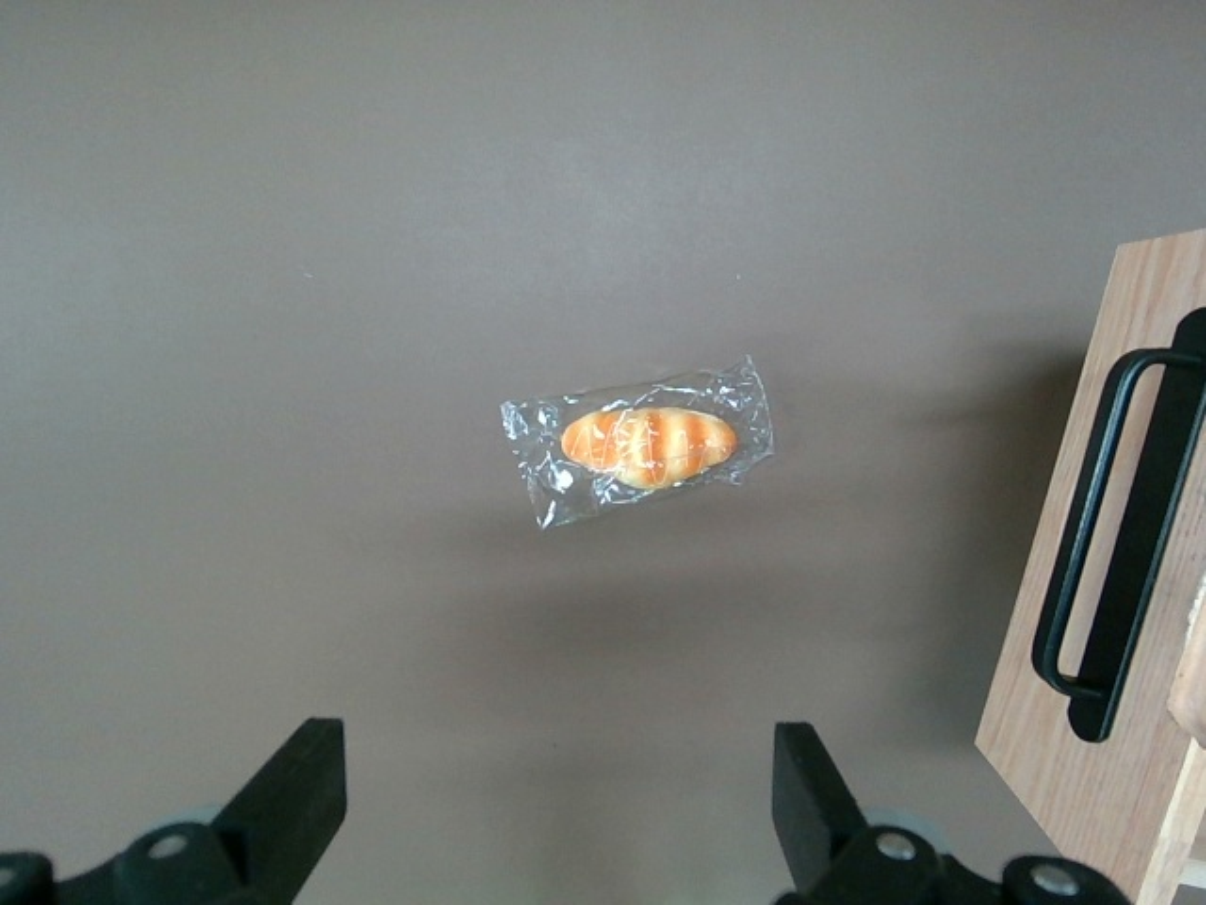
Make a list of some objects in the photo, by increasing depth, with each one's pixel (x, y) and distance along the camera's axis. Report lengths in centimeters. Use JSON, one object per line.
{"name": "wooden cabinet", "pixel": [1131, 804], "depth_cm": 32.9}
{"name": "plastic wrapped bread", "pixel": [588, 453], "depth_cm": 56.8}

